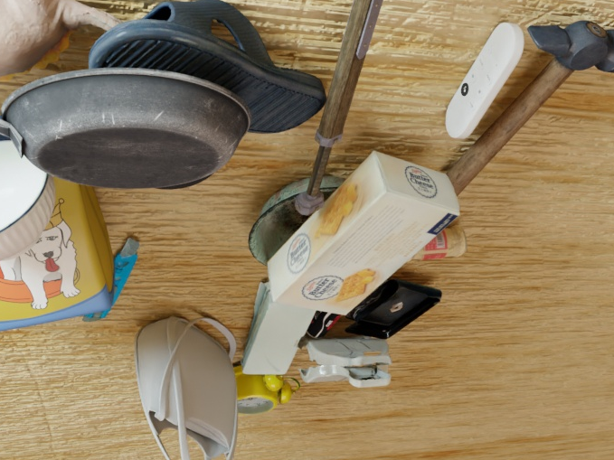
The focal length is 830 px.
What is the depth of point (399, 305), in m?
1.10
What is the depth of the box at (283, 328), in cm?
110.9
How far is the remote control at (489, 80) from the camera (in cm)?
80.1
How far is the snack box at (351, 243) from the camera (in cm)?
88.9
